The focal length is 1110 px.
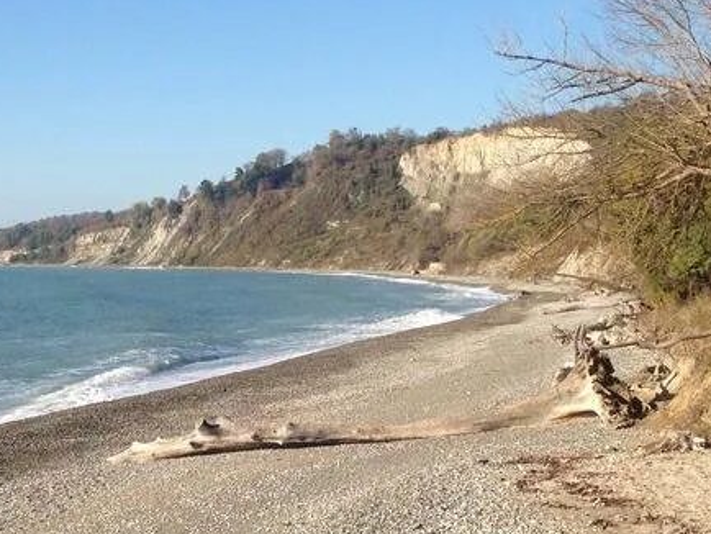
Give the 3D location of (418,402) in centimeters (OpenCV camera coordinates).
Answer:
(126, 266, 2238)

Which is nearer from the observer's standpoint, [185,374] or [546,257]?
[546,257]

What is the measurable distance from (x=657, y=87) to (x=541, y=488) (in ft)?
22.0

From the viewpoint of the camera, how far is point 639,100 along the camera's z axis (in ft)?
53.7

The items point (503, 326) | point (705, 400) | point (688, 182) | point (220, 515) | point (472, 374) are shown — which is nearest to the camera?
point (220, 515)

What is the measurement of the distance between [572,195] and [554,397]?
122 inches

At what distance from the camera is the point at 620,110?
16.6 metres

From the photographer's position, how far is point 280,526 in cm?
1129

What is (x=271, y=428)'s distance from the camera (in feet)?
56.6

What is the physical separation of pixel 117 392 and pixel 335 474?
557 inches

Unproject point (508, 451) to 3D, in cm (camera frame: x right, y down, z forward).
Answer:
(198, 236, 1455)

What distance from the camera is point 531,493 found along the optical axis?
38.4ft

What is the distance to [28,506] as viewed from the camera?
13690mm

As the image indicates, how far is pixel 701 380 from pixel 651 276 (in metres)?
6.85

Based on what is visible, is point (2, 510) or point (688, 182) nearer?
point (2, 510)

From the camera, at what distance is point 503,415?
16.9m

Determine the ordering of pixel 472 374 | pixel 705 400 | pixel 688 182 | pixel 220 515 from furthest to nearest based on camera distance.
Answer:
pixel 472 374, pixel 688 182, pixel 705 400, pixel 220 515

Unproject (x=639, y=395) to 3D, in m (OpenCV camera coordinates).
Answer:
(4.01, 1.80, 15.79)

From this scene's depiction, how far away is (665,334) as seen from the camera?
16.6 m

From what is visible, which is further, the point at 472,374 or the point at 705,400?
the point at 472,374

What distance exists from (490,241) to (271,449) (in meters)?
5.81

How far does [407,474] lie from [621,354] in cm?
1182

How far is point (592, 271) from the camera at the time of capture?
27.0 metres
